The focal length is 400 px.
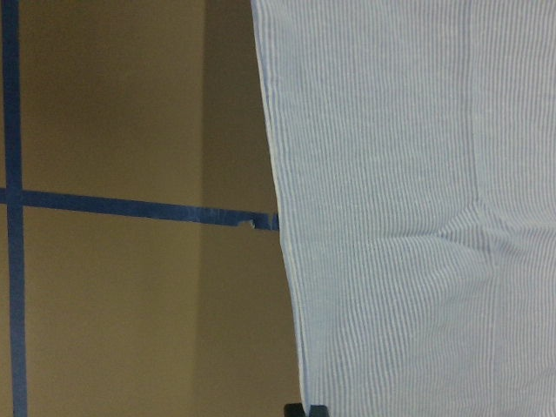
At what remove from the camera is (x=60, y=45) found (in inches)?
9.04

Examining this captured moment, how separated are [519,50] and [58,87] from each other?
0.859 ft

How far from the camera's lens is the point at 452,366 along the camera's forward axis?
230 mm

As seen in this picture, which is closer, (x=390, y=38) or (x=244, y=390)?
(x=390, y=38)

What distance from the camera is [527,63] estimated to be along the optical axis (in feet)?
0.744

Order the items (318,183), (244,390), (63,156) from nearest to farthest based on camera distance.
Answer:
(318,183) < (63,156) < (244,390)

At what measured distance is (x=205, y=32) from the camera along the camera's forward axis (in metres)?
0.228

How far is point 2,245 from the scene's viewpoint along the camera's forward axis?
0.813 feet

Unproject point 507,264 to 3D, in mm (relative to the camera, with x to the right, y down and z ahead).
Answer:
(135, 33, 237)

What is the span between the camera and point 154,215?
247 mm

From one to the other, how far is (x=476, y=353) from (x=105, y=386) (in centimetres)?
23.6

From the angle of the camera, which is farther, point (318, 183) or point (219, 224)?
point (219, 224)

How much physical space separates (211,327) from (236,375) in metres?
0.038

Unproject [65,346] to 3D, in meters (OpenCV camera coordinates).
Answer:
(-0.138, 0.090, 0.263)

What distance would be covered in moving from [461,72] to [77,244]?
9.76 inches

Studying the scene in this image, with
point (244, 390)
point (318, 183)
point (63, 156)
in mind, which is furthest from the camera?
point (244, 390)

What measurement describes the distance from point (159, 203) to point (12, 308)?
119 mm

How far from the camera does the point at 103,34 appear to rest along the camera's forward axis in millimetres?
229

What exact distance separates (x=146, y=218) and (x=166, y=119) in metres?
0.061

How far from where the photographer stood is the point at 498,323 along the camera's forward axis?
238 millimetres

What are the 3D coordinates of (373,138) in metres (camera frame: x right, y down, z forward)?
(0.053, -0.039, 0.227)

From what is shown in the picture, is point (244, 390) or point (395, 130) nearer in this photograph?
point (395, 130)

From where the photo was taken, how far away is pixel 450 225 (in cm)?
23.2
